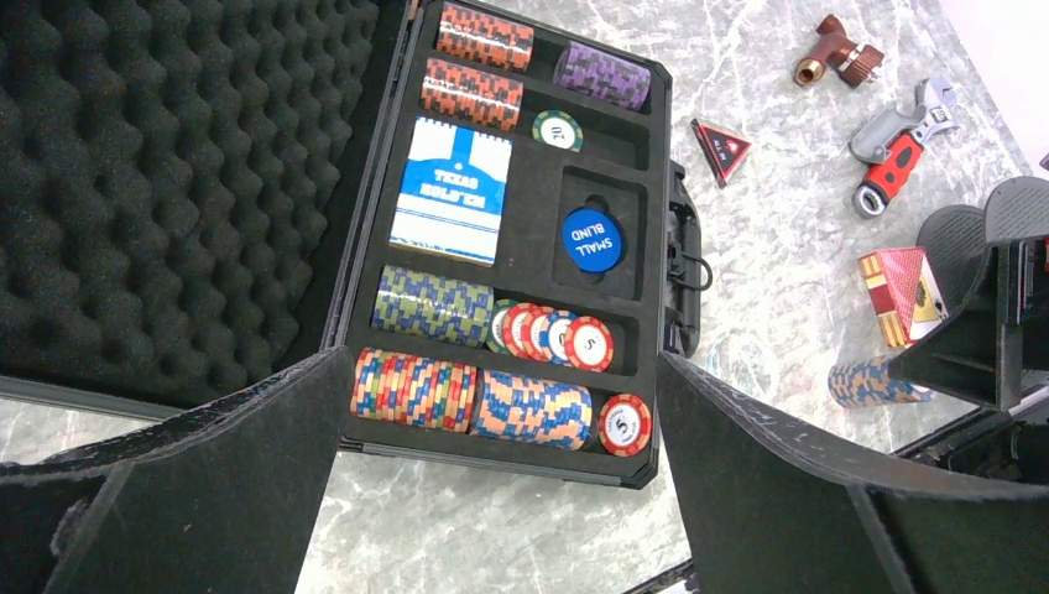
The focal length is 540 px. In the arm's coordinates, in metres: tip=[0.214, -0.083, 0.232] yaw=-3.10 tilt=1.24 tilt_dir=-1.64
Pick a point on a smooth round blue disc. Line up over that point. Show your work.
Smooth round blue disc: at (591, 235)
Where the gripper would land: (425, 423)
Offset right in the picture ≈ 0.114 m
Offset up in the picture ≈ 0.141 m
Picture right, in the arm's axes = (cos(yaw), sin(yaw)) = (cos(-3.10), sin(-3.10)) = (-0.999, -0.042)
Picture up, in the arm's axes = (-sin(yaw), cos(yaw)) = (0.042, -0.999)
Move = offset right · picture right + offset up · picture up = 0.114 · (-0.999, -0.042) + 0.141 · (0.042, -0.999) = (-0.108, -0.146) m
Target = tip + move = (0.214, -0.083) + (-0.108, -0.146) = (0.106, -0.229) m
Distance to move = √((-0.108)² + (-0.146)²) = 0.182 m
Lined up already (within 0.02 m)? 0.182 ≥ 0.02, so no
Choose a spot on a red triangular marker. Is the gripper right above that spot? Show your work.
Red triangular marker: at (723, 145)
Where the gripper would land: (425, 423)
Offset right in the picture ≈ 0.261 m
Offset up in the picture ≈ 0.268 m
Picture right, in the arm's axes = (cos(yaw), sin(yaw)) = (cos(-3.10), sin(-3.10)) = (-0.999, -0.042)
Picture up, in the arm's axes = (-sin(yaw), cos(yaw)) = (0.042, -0.999)
Move = offset right · picture right + offset up · picture up = 0.261 · (-0.999, -0.042) + 0.268 · (0.042, -0.999) = (-0.249, -0.279) m
Target = tip + move = (0.214, -0.083) + (-0.249, -0.279) = (-0.035, -0.362) m
Distance to move = √((-0.249)² + (-0.279)²) = 0.374 m
Lined up (within 0.02 m)? 0.374 ≥ 0.02, so no
